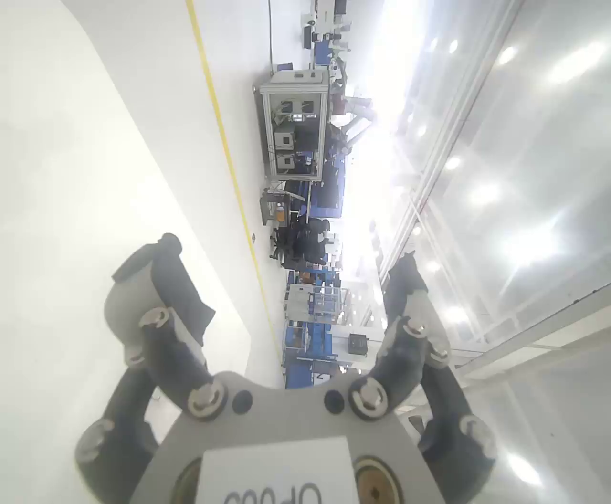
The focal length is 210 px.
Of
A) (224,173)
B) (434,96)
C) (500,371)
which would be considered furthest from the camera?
(434,96)

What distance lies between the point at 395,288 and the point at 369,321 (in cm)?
697.0

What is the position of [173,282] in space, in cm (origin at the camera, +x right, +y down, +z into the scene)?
(-5.7, 1.5, 10.0)

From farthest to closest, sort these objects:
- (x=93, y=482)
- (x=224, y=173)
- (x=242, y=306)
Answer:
(x=242, y=306)
(x=224, y=173)
(x=93, y=482)

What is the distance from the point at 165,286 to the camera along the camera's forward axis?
0.310 feet

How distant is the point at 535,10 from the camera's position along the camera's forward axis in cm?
321.4

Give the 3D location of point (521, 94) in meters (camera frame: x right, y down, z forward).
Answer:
(3.512, -2.395, 3.277)

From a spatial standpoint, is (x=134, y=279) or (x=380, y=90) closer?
(x=134, y=279)

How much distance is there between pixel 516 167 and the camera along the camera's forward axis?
3323 millimetres

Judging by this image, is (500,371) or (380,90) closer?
(500,371)

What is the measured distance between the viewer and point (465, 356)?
165.94 inches

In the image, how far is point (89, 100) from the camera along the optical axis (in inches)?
11.58

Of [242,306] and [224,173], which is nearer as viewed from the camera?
[224,173]

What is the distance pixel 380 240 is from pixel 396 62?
464.5 centimetres

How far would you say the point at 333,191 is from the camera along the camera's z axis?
12.209ft

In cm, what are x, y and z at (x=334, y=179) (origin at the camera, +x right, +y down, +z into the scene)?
(70.1, -120.8, 363.3)

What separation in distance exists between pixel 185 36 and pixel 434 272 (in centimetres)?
608.4

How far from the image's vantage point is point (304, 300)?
230.19 inches

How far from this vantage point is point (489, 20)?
368.5cm

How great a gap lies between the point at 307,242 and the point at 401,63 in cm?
536.1

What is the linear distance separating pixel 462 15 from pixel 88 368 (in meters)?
7.299

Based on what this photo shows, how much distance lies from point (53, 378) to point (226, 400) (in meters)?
0.335

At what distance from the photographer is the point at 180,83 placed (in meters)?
1.315
